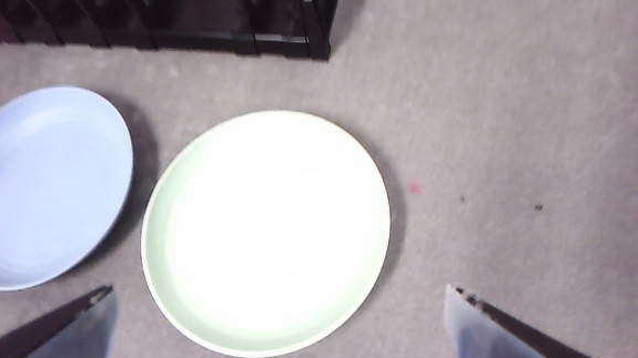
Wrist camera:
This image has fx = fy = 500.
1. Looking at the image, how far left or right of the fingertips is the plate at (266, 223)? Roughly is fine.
2 centimetres left.
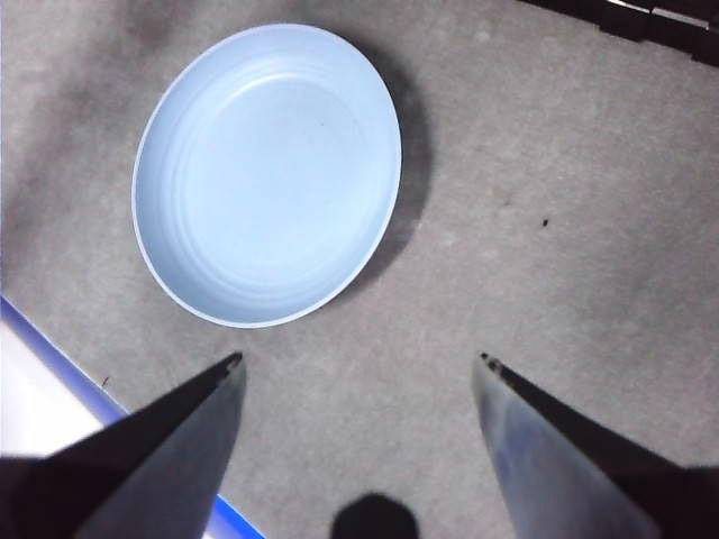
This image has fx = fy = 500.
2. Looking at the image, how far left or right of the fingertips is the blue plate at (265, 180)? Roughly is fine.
7 centimetres left.
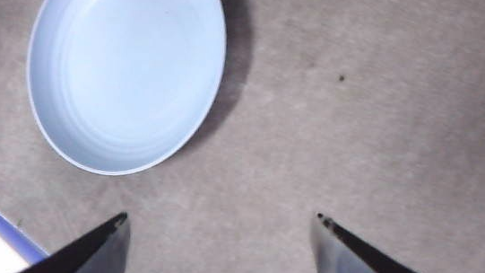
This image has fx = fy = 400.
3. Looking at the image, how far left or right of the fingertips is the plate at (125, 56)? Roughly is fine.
9 centimetres left.
